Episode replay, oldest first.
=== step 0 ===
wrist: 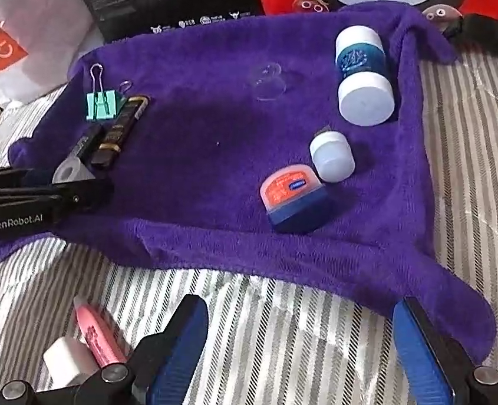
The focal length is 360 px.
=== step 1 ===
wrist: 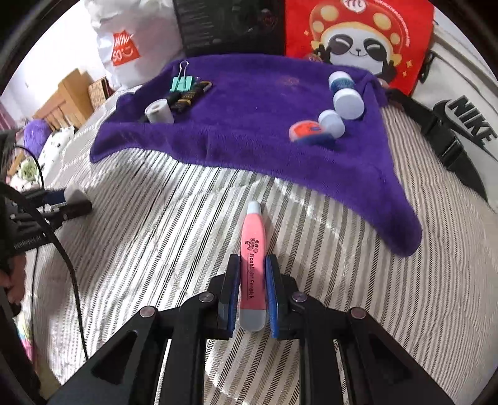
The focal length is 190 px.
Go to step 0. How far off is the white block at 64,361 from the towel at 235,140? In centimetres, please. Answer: ~18.6 centimetres
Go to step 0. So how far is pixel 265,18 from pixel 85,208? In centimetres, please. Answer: Just about 20.9 centimetres.
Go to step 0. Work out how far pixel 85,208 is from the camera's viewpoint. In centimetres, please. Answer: Estimated at 23.8 centimetres.
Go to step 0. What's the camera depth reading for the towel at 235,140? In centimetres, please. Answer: Depth: 25.7 centimetres.
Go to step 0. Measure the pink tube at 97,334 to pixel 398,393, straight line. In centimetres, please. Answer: Approximately 17.5 centimetres.
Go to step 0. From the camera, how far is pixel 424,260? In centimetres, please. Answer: It's roughly 14.0 centimetres from the lens.
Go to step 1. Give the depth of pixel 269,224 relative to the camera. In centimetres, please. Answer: Looks like 14.0 centimetres.
